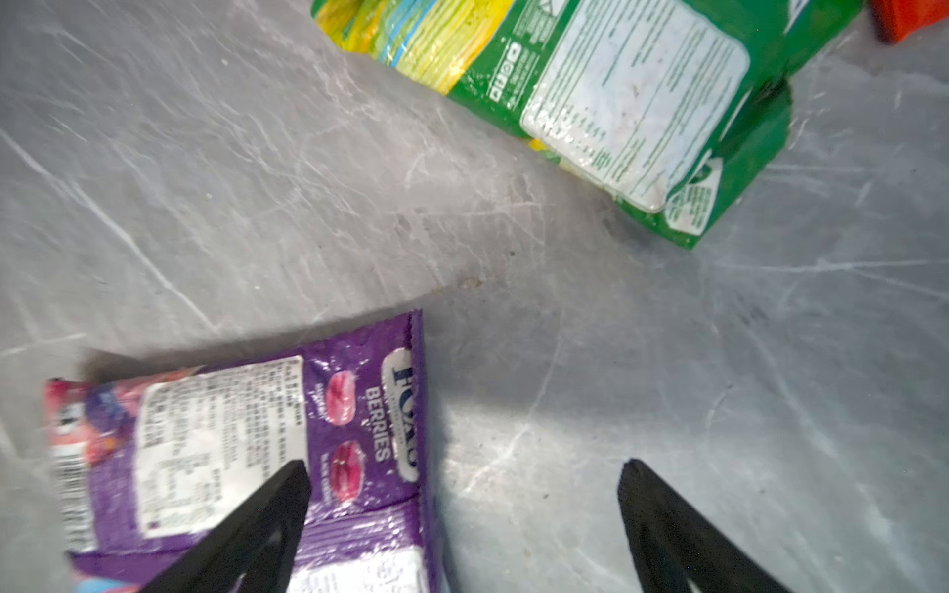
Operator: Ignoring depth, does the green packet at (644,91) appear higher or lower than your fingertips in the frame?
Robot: higher
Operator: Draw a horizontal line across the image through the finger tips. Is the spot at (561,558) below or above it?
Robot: below
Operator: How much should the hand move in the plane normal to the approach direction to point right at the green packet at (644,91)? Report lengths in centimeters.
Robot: 6.1 right and 9.2 up
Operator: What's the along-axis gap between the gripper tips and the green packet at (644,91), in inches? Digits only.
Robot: 2.4
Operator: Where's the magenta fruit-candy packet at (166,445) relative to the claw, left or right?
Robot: left
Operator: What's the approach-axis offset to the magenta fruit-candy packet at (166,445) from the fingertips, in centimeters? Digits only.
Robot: 1.9
